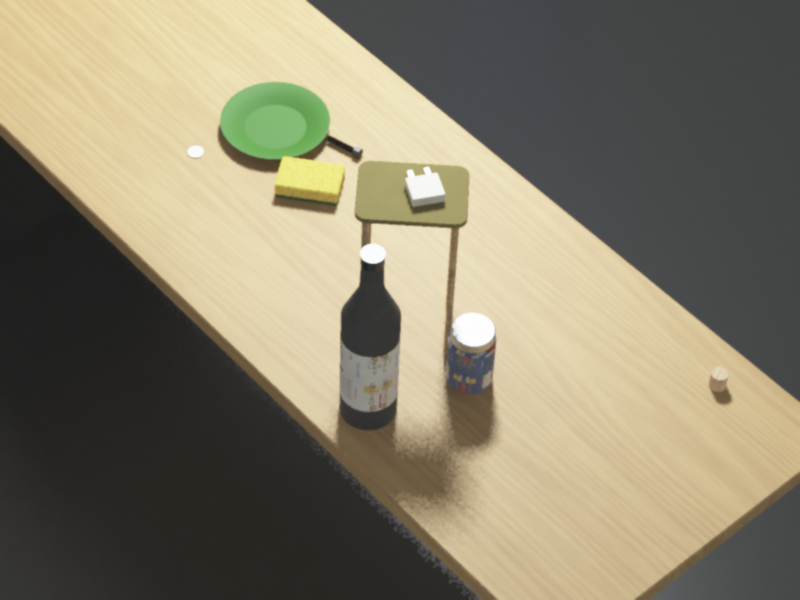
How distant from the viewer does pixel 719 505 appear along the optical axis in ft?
8.860

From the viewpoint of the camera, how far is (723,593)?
131.74 inches

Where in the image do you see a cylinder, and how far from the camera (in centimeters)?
(718, 379), 280.3 centimeters

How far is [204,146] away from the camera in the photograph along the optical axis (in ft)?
10.137

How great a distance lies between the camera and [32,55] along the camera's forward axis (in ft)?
10.512

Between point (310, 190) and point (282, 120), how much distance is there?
6.63 inches

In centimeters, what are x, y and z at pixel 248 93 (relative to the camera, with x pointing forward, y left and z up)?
(314.3, 22.4, 30.5)

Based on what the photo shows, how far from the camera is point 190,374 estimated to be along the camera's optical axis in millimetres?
3601

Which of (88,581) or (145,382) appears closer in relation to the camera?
(88,581)

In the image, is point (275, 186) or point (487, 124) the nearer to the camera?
point (275, 186)

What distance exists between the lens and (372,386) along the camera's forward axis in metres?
2.692

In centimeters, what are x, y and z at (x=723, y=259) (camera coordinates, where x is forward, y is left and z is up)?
(380.9, -57.9, 7.2)

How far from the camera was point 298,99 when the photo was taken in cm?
314.4

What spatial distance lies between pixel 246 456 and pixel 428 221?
960 millimetres

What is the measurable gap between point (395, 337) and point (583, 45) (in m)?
1.659

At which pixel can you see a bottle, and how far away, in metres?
(369, 348), 2.635 metres

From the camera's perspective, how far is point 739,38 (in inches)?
165.12

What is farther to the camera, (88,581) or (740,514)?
(88,581)

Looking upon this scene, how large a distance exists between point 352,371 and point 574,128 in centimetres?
145.2
